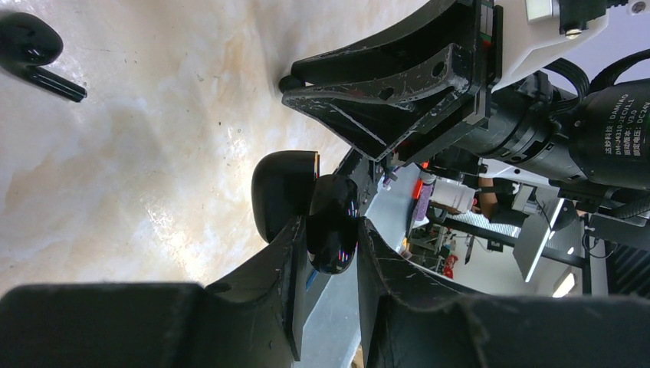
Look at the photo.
[request] Of the point at (288, 60) and the point at (259, 21), which lies nearer to the camera?
[reply] It looks like the point at (259, 21) is nearer.
[request] What distance separates the point at (409, 109) from the camera?
[reply] About 19.0 centimeters.
[request] How far is the point at (393, 120) from me, looking through this camera?
[reply] Roughly 21.1 centimeters from the viewpoint.
